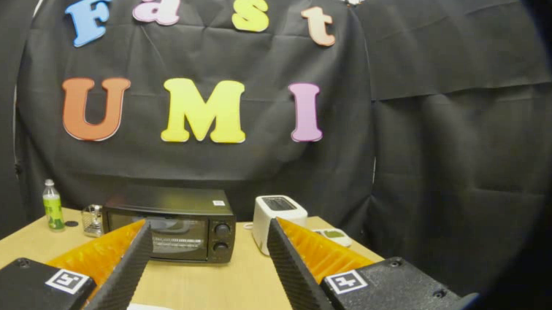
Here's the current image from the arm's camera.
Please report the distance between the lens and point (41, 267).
0.048 m.

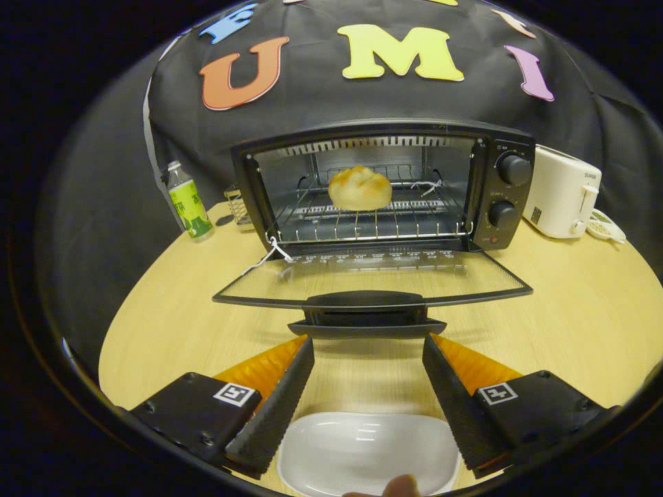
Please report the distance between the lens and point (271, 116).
0.507 m.

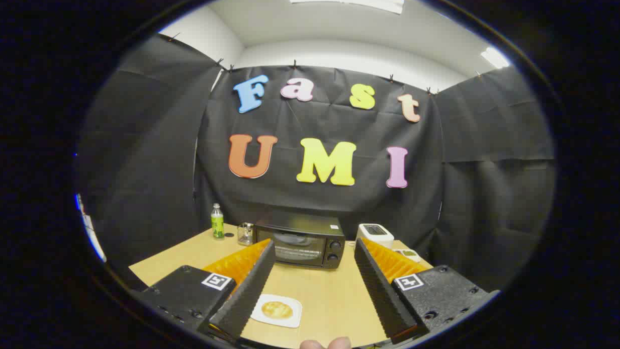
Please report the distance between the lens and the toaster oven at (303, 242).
0.524 m.

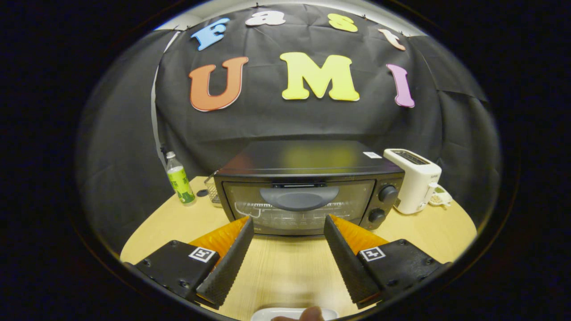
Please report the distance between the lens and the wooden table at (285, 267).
0.221 m.

